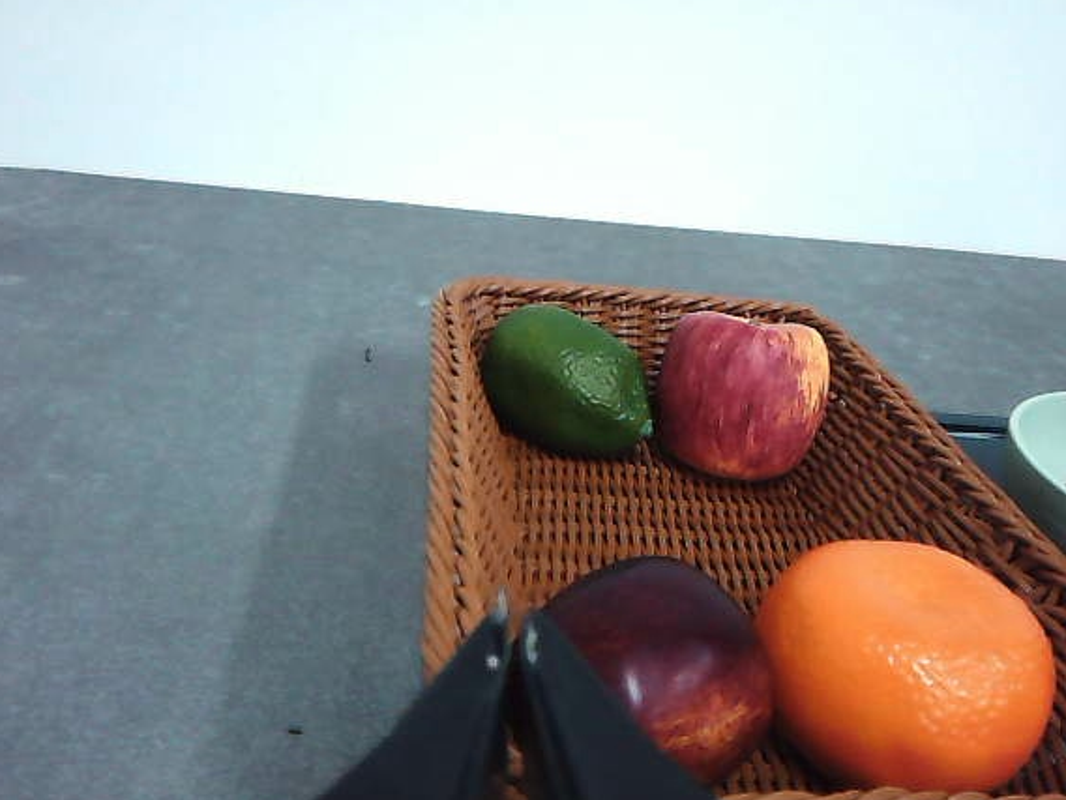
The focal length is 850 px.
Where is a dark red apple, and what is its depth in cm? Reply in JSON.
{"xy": [671, 658], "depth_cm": 20.2}
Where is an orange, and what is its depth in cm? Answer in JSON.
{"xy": [907, 662], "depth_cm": 21.3}
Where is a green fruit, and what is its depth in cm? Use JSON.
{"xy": [564, 379], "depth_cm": 35.2}
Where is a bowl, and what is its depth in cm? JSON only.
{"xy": [1055, 446], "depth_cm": 37.8}
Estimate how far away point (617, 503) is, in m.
0.354
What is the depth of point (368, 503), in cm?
35.2
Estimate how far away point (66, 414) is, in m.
0.382
